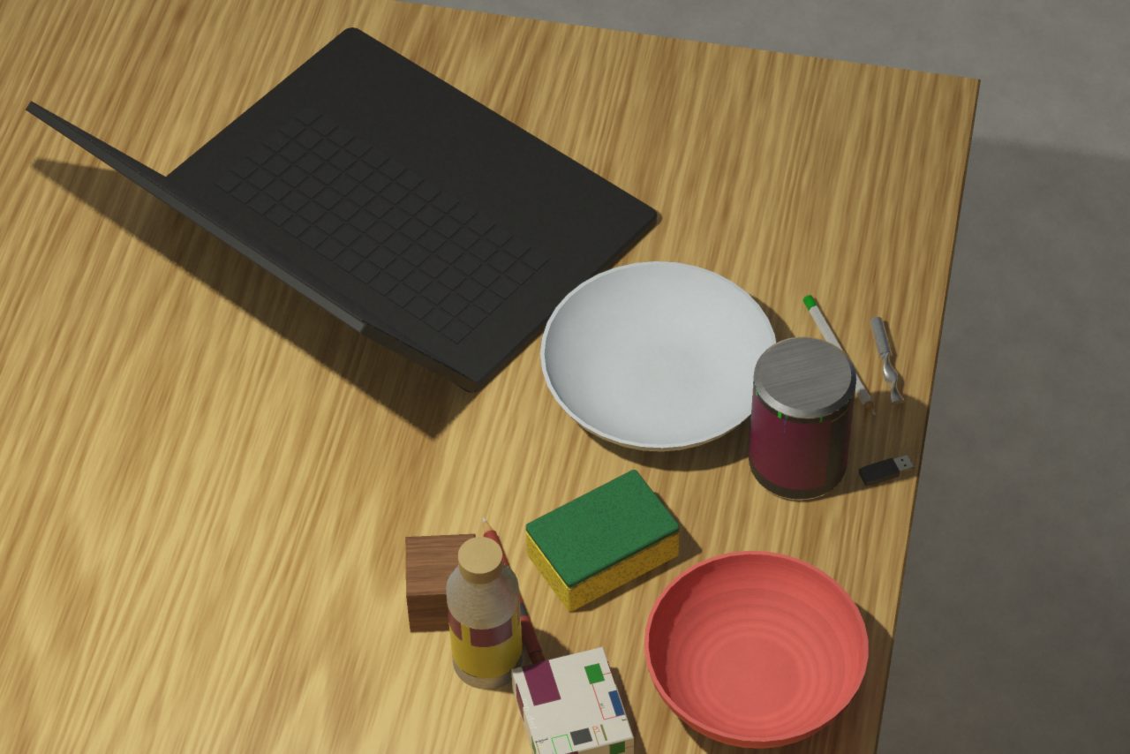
spatial distance the bowl seen at (655, 355) to the can seen at (802, 418):
0.20 m.
dist the bottle seen at (484, 615) to the surface at (456, 2):
1.72 m.
the bowl seen at (655, 355) z-depth:
2.13 m.
d(the surface at (644, 153), the surface at (418, 116)):
0.19 m.
sensor-to-surface at (1107, 704) distance:
2.83 m.
camera depth of the surface at (777, 407):
1.96 m.
